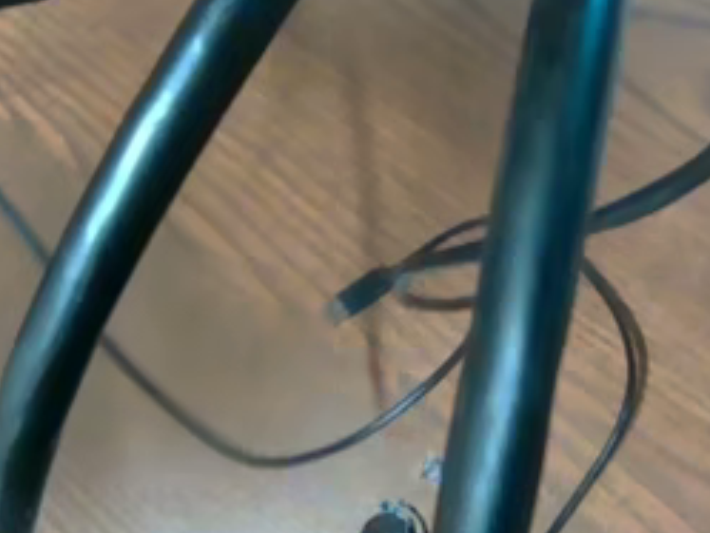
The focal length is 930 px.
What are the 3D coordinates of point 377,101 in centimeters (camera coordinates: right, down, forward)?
(1.5, -9.9, 55.5)

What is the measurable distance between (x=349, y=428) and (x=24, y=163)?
0.269 m

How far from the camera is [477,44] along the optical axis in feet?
1.820

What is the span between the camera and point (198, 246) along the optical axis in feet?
1.799

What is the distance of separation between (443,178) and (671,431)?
0.188 m

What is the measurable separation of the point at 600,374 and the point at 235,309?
0.206 meters

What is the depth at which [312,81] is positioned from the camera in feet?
1.864

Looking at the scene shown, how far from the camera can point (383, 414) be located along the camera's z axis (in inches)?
19.49

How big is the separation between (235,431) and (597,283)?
21.2cm

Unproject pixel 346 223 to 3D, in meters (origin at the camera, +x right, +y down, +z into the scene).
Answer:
(-0.004, -0.025, 0.534)

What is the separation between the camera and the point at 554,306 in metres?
0.060

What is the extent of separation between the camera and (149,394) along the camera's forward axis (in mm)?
526

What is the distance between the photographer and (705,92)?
0.516 m

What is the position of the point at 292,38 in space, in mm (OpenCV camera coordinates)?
(-38, -142, 581)

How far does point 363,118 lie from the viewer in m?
0.553

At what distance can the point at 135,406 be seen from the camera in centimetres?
52.5

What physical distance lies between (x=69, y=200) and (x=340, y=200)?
168 mm

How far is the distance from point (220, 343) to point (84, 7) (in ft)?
0.837
